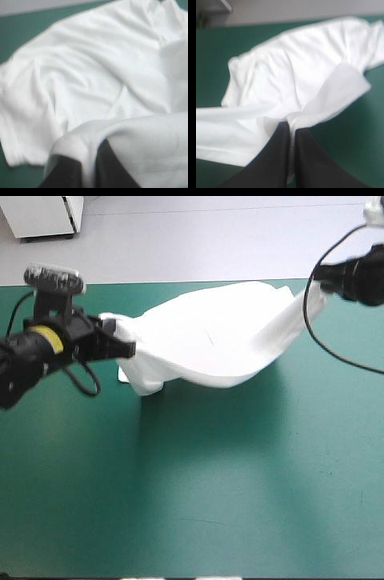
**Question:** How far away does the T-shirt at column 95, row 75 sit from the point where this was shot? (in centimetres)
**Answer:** I'd estimate 50.6 centimetres.

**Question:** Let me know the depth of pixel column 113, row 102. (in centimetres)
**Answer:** Close to 47.7 centimetres.

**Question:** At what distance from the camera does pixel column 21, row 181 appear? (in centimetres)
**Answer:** 40.6 centimetres.

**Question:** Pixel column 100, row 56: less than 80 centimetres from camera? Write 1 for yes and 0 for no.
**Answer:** 1

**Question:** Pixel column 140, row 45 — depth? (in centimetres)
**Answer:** The camera is 54.7 centimetres from pixel column 140, row 45.

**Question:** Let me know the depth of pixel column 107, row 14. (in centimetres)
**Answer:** 58.5 centimetres or so.

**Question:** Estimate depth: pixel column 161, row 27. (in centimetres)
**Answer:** The depth is 58.6 centimetres.

